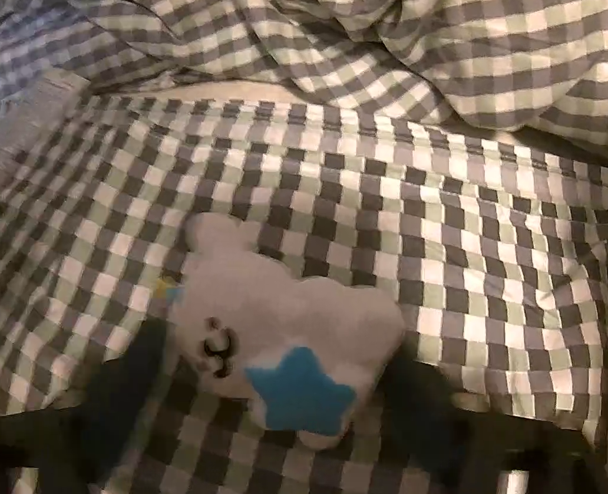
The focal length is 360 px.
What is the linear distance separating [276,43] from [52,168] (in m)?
0.151

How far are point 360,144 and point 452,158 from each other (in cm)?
4.7

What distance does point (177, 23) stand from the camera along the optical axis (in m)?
0.182

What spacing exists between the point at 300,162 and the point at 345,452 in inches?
4.85

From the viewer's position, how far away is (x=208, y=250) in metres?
0.103

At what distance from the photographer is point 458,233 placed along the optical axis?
0.145m

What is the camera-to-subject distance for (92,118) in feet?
0.628

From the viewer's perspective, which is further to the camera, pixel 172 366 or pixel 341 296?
pixel 172 366

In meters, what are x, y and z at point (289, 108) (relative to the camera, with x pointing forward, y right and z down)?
(0.187, -0.007, -0.075)

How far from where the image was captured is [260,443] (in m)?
0.105

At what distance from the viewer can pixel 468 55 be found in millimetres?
142

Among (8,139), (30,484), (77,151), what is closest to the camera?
(30,484)

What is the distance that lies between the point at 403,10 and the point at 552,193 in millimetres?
116

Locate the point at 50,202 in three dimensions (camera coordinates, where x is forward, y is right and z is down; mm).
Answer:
(158, -133, -23)

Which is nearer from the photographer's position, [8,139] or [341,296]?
[341,296]

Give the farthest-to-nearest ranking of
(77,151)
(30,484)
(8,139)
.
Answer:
1. (77,151)
2. (8,139)
3. (30,484)

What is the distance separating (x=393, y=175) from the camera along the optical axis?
0.529 feet

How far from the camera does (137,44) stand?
188mm

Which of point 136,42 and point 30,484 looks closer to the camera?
point 30,484

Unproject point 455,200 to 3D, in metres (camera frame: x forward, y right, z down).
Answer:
(0.154, 0.069, -0.020)

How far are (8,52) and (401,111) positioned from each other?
0.288 meters

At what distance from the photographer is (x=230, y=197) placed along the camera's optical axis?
156mm

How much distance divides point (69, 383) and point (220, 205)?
9.7cm
